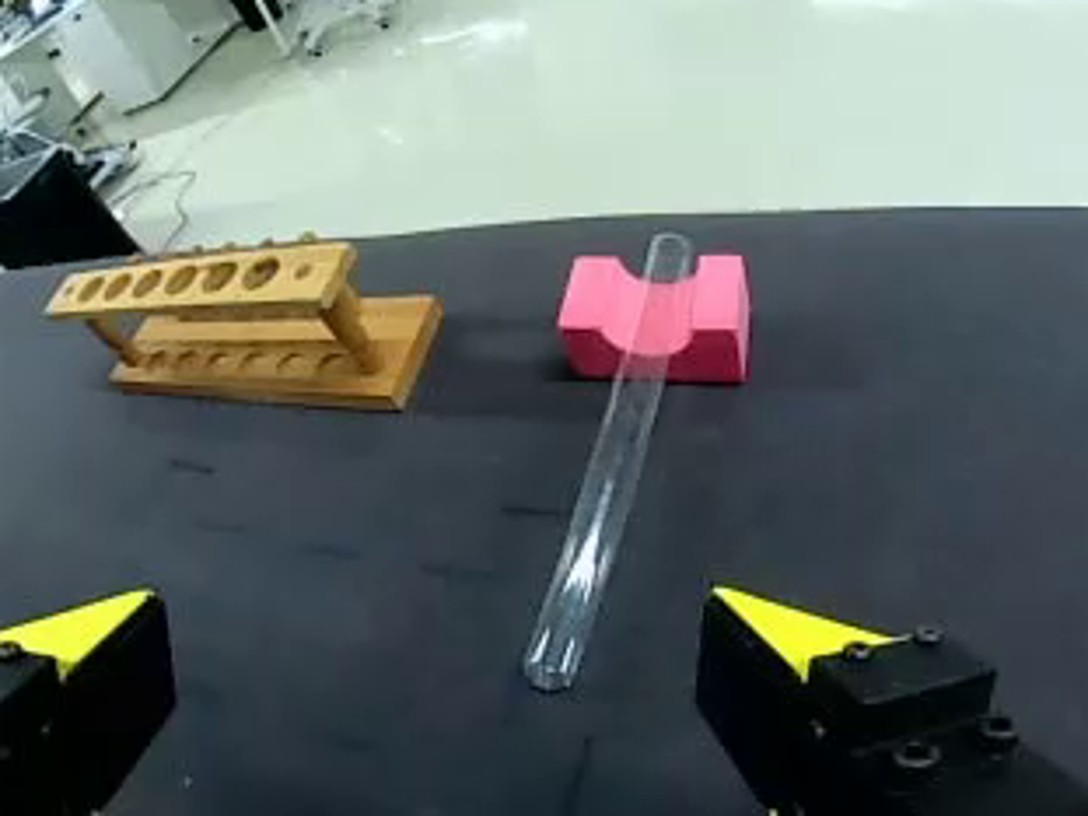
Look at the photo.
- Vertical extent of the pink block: 1.5 inches
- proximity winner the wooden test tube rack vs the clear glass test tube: the clear glass test tube
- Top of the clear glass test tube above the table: 1.3 inches
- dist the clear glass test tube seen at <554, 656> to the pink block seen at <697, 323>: 5.7 inches
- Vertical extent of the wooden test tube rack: 3.2 inches
